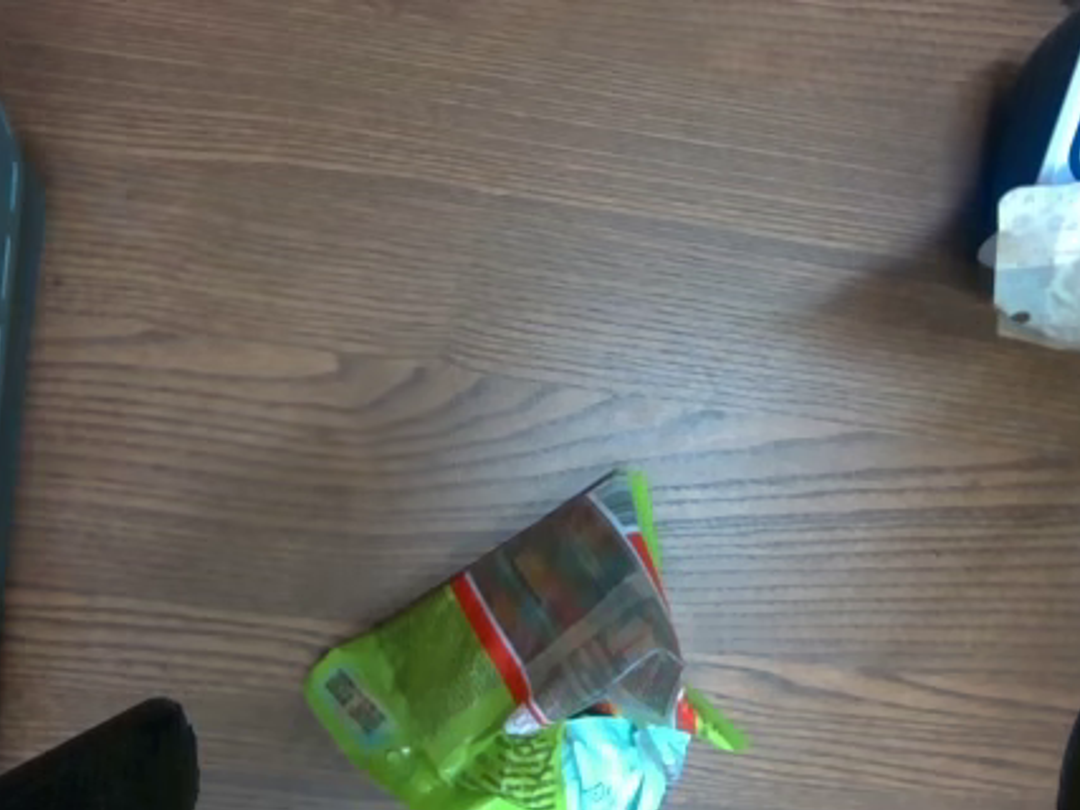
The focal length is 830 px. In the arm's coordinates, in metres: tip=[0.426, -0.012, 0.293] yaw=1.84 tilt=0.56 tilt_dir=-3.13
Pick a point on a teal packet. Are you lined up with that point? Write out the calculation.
Teal packet: pixel (620, 755)
Going straight down, the gripper lands at: (514, 586)
Offset right in the image ≈ 0.044 m
Offset up in the image ≈ -0.068 m
Image right, in the arm's axes = (cos(yaw), sin(yaw)) = (cos(1.84), sin(1.84)) = (-0.266, 0.964)
Image up, in the arm's axes = (-sin(yaw), cos(yaw)) = (-0.964, -0.266)
Move = offset right × image right + offset up × image up = 0.044 × (-0.266, 0.964) + (-0.068) × (-0.964, -0.266) = (0.054, 0.061) m
Goal = tip + move = (0.426, -0.012) + (0.054, 0.061) = (0.480, 0.049) m
Length of the move = √(0.054² + 0.061²) = 0.081 m
Lined up (within 0.02 m)? 0.081 ≥ 0.02, so no
